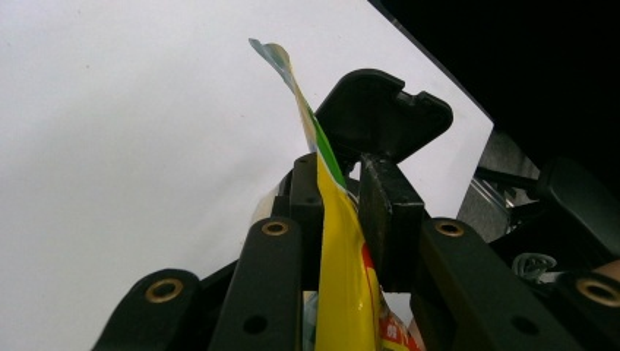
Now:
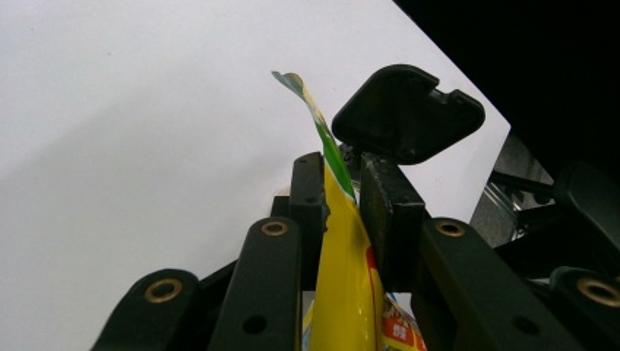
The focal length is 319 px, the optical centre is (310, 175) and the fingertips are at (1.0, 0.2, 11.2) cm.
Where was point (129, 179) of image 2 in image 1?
[116, 185]
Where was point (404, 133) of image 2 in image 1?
[380, 135]
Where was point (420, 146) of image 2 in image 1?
[396, 148]
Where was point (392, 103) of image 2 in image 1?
[362, 106]
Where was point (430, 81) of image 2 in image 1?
[395, 84]
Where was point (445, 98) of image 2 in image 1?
[412, 100]
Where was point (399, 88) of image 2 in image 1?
[367, 92]
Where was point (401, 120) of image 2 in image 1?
[373, 123]
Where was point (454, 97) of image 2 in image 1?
[421, 98]
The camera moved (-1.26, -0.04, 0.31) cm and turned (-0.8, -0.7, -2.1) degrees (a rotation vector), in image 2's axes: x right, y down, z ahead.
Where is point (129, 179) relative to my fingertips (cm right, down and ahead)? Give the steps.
Match in image 1: (116, 185)
Lens distortion: small
With the camera's turn undone = (116, 185) rotated by (0.8, 0.7, 2.1) degrees = (121, 173)
Shift in x = 121 - 129 = -8 px, too small to triangulate
Depth ≈ 23.9 cm
Right of the camera = (x - centre x) * depth / focal length = (129 - 310) * 23.9 / 319 = -13.6 cm
Down from the camera = (y - centre y) * depth / focal length = (179 - 175) * 23.9 / 319 = 0.3 cm
From the fingertips = (right, down, depth) - fingertips = (-13.6, 0.3, 23.9) - (1.0, 0.2, 11.2) = (-14.6, 0.1, 12.7) cm
Between the fingers? no
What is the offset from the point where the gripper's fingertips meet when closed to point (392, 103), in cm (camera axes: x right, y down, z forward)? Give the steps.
Match in image 1: (362, 106)
Lens distortion: small
With the camera's turn undone = (362, 106) rotated by (0.8, 0.7, 2.1) degrees = (369, 103)
Shift in x = 369 - 392 = -23 px
Pixels from centre = 369 - 310 = 59 px
Depth = (focal length * move right - pixels from centre * move ahead) / shift = (319 * (-1.26) - 59 * 0.31) / (-23) = (-401.94 - 18.29) / (-23) = -420.23 / (-23) = 18.3 cm
Right of the camera = (x - centre x) * depth / focal length = (392 - 310) * 18.3 / 319 = 4.7 cm
Down from the camera = (y - centre y) * depth / focal length = (103 - 175) * 18.3 / 319 = -4.1 cm
From the fingertips = (right, down, depth) - fingertips = (4.7, -4.1, 18.3) - (1.0, 0.2, 11.2) = (3.7, -4.3, 7.1) cm
Between the fingers? no
